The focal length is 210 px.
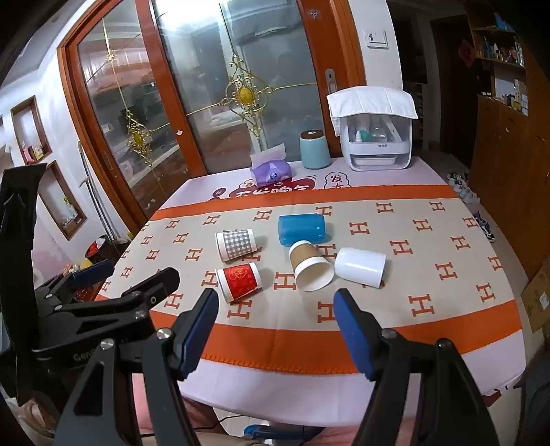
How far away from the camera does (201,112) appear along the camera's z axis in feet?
2.586

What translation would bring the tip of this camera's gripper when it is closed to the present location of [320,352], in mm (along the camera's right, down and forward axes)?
(70, 149, 163)

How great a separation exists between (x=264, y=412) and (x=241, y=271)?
254 mm

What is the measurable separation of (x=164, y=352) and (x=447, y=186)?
80.1 centimetres

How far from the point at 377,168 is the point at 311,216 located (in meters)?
0.411

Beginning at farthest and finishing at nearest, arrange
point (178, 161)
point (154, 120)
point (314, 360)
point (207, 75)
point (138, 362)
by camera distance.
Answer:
point (178, 161)
point (154, 120)
point (207, 75)
point (314, 360)
point (138, 362)

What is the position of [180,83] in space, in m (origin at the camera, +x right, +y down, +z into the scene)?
(-0.429, -0.686, 0.688)

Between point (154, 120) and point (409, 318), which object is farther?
point (154, 120)

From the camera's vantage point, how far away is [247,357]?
0.309 m

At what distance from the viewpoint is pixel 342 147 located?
0.723 metres

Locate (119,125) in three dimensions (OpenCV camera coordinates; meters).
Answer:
(-0.988, -0.701, 0.917)

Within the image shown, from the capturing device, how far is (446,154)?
87.39 inches

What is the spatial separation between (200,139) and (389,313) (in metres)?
0.998

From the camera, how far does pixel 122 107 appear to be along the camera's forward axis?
0.912m

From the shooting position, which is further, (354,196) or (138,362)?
(354,196)

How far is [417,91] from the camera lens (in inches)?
73.62

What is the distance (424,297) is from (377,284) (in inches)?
4.13

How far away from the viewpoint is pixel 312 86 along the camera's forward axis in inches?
26.34

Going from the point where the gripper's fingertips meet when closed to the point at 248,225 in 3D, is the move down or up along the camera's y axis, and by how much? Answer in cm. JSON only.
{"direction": "up", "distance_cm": 6.6}

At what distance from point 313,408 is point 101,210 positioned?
175.3 cm

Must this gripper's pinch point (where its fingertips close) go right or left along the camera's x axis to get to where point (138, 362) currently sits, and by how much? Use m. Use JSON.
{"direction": "left", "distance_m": 0.057}

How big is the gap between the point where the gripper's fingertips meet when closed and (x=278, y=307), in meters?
0.263

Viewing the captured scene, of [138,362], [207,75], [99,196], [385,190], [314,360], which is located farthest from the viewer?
[99,196]

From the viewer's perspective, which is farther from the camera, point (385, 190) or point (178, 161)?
point (178, 161)

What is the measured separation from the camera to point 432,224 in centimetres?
42.6

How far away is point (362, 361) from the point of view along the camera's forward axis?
0.237 ft

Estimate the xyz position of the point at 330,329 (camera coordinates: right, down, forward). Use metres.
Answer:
(0.092, 0.156, 0.318)
